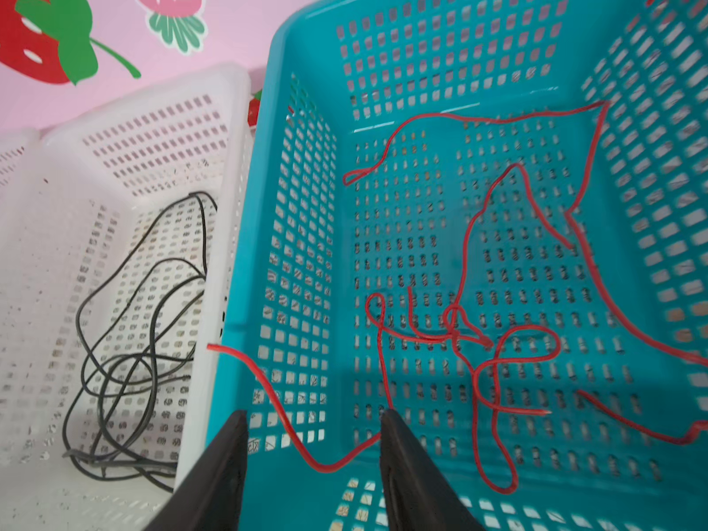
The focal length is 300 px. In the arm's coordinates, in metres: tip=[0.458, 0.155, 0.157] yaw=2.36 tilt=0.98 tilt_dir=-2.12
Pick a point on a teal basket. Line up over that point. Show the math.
Teal basket: at (308, 206)
Where the gripper would land: (376, 427)
Error right in the picture ≈ -0.031 m
Error up in the picture ≈ 0.142 m
Picture right, in the arm's axes = (cos(yaw), sin(yaw)) = (cos(2.36), sin(2.36)) = (-0.710, 0.704)
Picture up, in the arm's axes = (-sin(yaw), cos(yaw)) = (-0.704, -0.710)
Move = error right × picture right + error up × picture up = -0.031 × (-0.710, 0.704) + 0.142 × (-0.704, -0.710) = (-0.078, -0.123) m
New position = tip + move = (0.458, 0.155) + (-0.078, -0.123) = (0.380, 0.032) m
Length of the move = √((-0.078)² + (-0.123)²) = 0.146 m
Lined up to begin with (within 0.02 m)? 0.146 ≥ 0.02, so no
